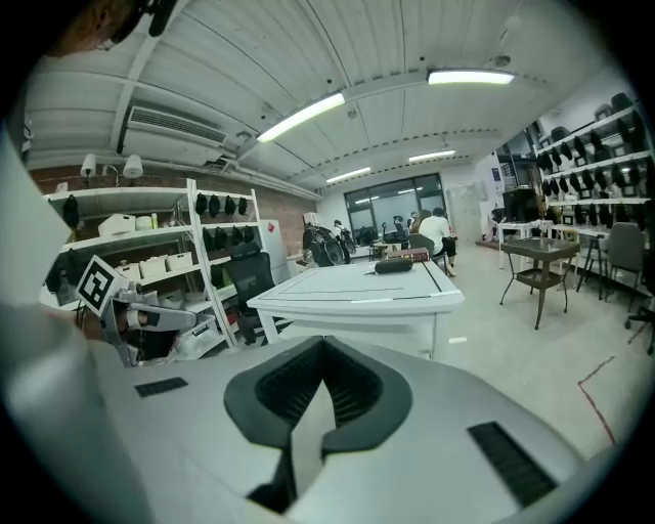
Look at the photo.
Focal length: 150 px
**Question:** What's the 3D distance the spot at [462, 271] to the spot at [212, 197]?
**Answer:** Somewhere around 4.03 metres.

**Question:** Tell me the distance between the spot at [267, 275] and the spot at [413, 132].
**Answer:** Just about 4.03 metres.

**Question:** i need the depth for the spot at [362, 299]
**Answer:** That's 0.47 metres.

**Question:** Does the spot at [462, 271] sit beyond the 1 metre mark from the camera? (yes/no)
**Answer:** yes

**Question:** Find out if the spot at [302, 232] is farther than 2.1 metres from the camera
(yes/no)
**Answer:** yes

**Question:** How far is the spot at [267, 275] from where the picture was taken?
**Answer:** Around 1.79 metres.

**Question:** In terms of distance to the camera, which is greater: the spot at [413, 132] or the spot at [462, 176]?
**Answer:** I'd go with the spot at [462, 176].

